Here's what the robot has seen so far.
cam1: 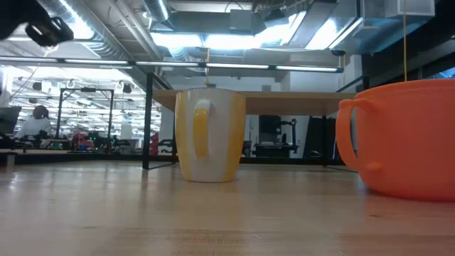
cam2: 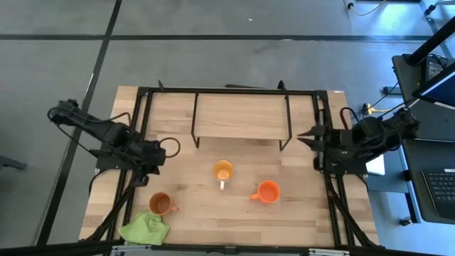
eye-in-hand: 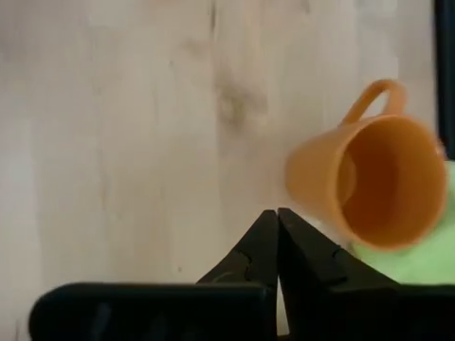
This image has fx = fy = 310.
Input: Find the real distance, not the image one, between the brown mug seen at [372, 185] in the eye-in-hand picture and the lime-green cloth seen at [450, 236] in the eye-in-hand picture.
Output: Straight line: 83 millimeters.
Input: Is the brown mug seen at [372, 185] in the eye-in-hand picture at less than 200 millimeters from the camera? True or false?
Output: false
